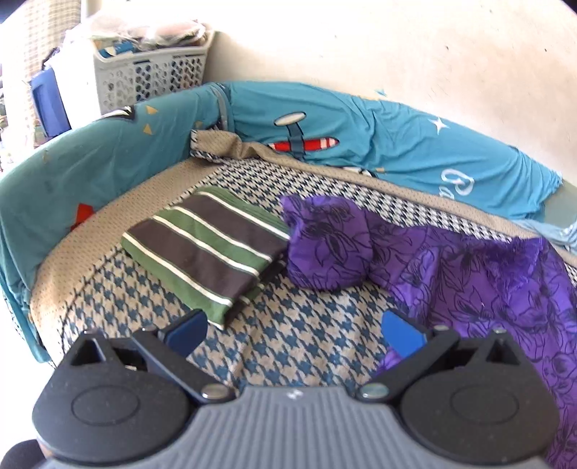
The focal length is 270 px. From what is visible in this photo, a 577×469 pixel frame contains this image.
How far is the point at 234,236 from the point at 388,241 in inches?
7.92

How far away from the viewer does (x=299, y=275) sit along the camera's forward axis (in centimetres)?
31.0

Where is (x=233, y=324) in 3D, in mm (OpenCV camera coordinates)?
(-64, 79, 268)

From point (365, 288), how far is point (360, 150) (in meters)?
0.320

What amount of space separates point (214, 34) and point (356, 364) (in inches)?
32.65

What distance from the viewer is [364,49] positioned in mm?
477

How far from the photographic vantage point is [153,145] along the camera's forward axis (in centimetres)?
41.3

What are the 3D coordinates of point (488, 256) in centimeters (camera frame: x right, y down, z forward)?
(30.0, 1.2, 34.0)

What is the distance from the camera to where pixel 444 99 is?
475 mm

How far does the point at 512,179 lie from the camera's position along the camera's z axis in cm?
42.4

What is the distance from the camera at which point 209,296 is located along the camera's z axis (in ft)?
0.890

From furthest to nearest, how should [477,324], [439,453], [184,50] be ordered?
[184,50] → [477,324] → [439,453]

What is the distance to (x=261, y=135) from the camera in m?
0.586

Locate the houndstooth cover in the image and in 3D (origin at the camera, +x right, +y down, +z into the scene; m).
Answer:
[289,325], at (-0.006, 0.081, 0.278)

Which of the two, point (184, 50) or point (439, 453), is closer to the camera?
point (439, 453)

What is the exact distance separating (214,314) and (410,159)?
0.474m

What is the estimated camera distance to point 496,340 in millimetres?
75

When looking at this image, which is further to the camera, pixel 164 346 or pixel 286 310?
pixel 286 310
